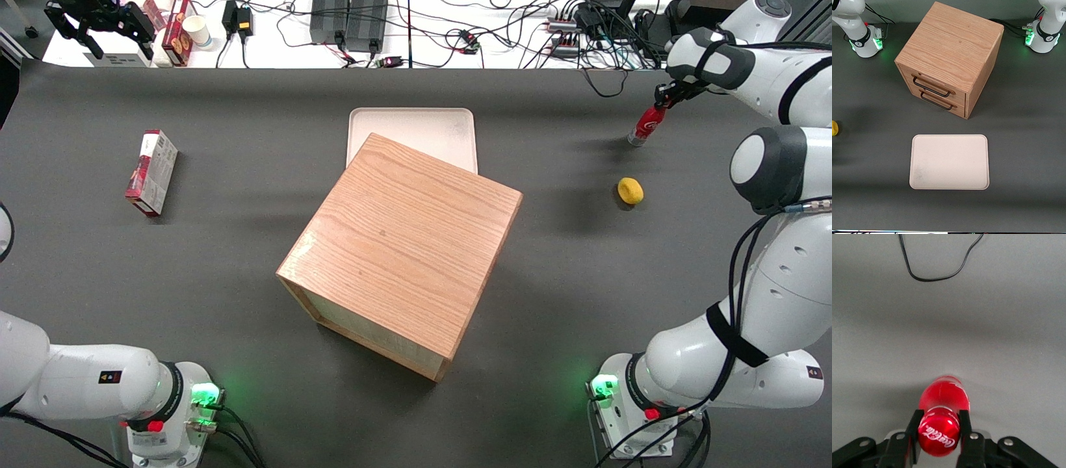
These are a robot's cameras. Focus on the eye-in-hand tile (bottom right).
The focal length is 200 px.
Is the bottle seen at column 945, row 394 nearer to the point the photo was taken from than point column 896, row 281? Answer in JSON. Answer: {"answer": true}
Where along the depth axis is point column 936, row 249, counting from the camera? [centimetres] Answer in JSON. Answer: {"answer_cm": 31.1}
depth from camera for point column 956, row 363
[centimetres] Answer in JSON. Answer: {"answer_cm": 30.1}
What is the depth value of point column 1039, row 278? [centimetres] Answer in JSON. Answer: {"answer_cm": 31.5}
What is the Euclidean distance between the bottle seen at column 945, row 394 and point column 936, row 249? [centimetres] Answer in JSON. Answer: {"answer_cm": 24.6}
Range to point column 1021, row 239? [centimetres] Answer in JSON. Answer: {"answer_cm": 31.7}
